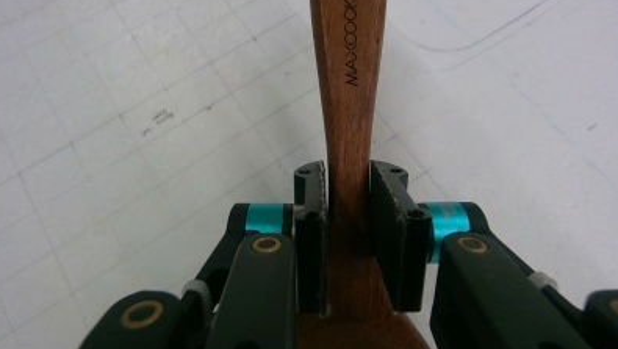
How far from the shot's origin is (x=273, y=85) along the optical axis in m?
0.154

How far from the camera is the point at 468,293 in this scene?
0.183 feet

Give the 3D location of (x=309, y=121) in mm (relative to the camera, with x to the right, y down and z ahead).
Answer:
(0, -23, 148)

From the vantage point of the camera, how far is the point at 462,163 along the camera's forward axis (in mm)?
140

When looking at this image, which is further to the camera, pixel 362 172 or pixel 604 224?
pixel 604 224

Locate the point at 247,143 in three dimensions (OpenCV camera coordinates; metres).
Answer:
(-0.026, -0.013, 0.146)

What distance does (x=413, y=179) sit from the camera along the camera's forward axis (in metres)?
0.139

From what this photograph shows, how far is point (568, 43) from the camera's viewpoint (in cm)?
15.6

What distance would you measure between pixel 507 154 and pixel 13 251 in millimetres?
206

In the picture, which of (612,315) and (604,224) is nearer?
(612,315)

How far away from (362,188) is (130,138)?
11.1cm

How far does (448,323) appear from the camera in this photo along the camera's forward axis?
0.066 meters

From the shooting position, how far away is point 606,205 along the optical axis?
0.133 metres

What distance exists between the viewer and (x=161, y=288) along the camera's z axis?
0.130m

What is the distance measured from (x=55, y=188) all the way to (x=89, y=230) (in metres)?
0.025

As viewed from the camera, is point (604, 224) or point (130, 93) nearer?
point (604, 224)

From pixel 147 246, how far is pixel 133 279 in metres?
0.013

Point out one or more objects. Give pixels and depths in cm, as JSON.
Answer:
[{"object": "wooden spoon", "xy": [346, 108], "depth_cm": 8.7}]
